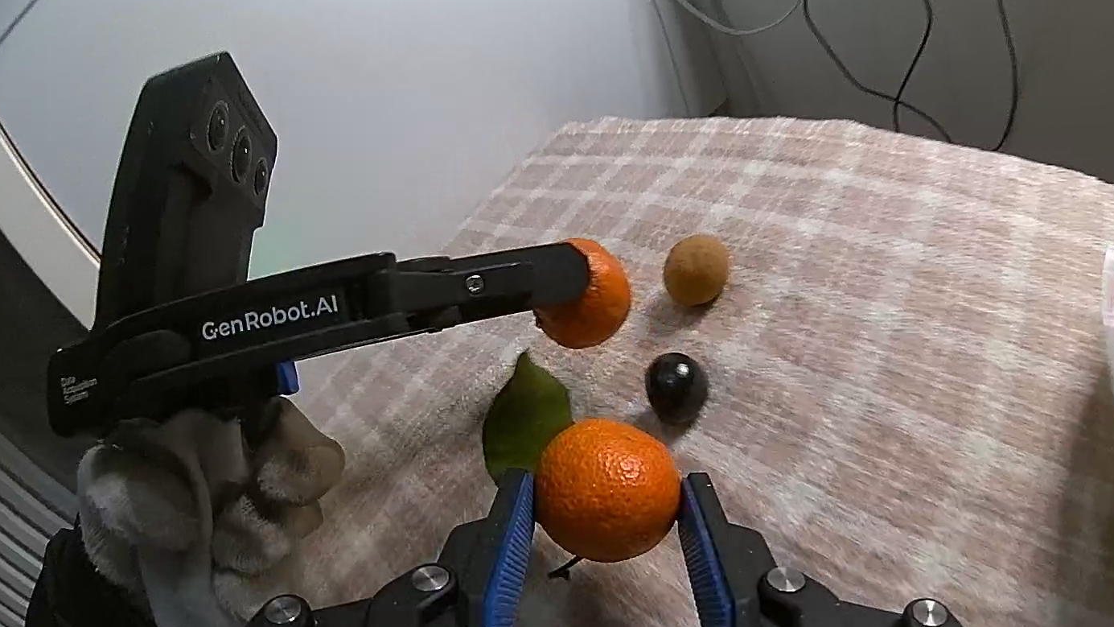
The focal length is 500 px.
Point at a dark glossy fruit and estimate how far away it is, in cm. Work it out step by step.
Location: (676, 379)
Edges: (676, 352), (676, 424)
Apparent size = 424 - 352 = 72 px
True size ≈ 2.5 cm
Depth = focal length * true size / apparent size = 500 * 2.5 / 72 = 17.4 cm
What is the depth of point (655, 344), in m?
0.203
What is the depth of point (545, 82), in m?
0.399
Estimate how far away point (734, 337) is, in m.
0.188
